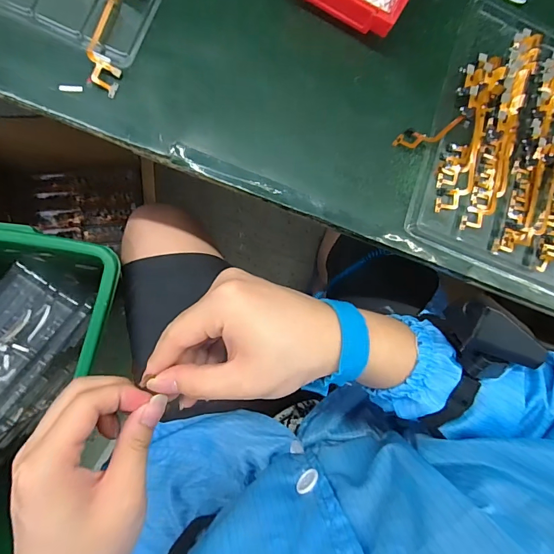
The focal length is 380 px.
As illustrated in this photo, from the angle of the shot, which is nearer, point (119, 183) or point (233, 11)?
point (233, 11)

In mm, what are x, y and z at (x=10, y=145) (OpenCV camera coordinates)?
(-558, -276, 792)

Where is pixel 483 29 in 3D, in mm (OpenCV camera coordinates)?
(224, -268, 395)

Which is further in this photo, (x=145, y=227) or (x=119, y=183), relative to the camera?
(x=119, y=183)

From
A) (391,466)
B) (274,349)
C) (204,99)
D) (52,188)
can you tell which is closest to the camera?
(274,349)

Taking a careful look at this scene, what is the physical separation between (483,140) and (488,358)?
23.6 centimetres

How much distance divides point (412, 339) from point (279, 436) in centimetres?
20.3

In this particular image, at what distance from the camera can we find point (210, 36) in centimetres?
34.1

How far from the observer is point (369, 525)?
9.26 inches

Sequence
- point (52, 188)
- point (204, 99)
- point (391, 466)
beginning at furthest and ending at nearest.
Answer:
point (52, 188) > point (204, 99) > point (391, 466)

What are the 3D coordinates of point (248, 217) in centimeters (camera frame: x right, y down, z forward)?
(-8.1, -17.0, 106.9)

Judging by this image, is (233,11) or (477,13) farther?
(477,13)

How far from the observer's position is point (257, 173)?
0.343 m

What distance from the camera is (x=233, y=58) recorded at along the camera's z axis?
0.345 m

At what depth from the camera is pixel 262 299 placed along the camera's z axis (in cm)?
21.8

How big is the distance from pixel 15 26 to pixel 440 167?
399 millimetres

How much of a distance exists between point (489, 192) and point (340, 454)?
287mm

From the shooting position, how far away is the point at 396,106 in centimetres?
37.3

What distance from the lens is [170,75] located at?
13.11 inches

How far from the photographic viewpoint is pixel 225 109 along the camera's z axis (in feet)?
1.117

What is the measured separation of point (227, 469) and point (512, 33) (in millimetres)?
546

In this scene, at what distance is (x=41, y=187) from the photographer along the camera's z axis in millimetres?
869

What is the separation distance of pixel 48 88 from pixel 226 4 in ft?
0.581
